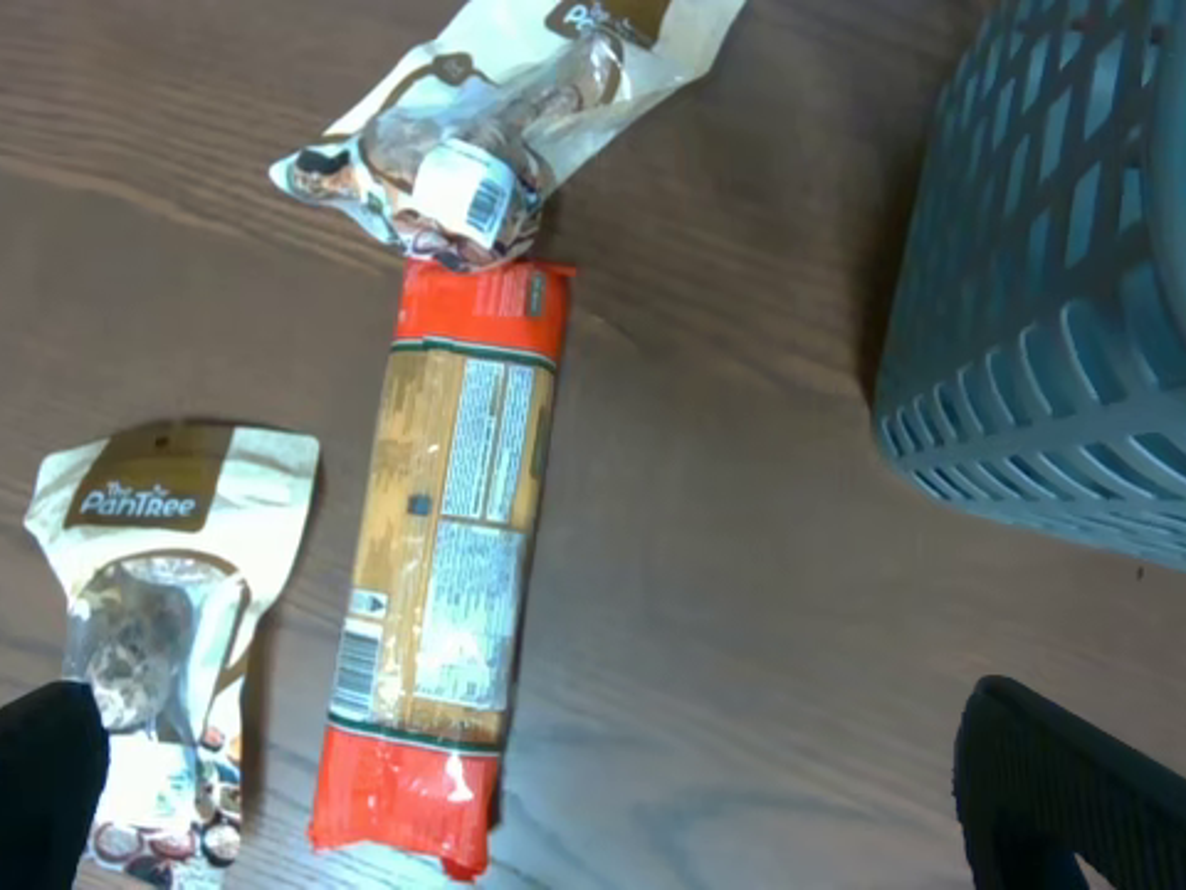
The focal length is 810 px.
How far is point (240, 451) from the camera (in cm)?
40.6
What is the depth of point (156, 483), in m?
0.387
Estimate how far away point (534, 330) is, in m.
0.382
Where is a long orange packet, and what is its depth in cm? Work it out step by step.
Pixel: (408, 777)
Endpoints: (360, 550), (523, 574)
Apparent span = √((523 - 360)² + (574 - 550)²) = 165 px
Physical span ≈ 7.9 cm
Distance from the camera = focal length × physical span / apparent span = 810 × 7.9 / 165 = 38.8 cm
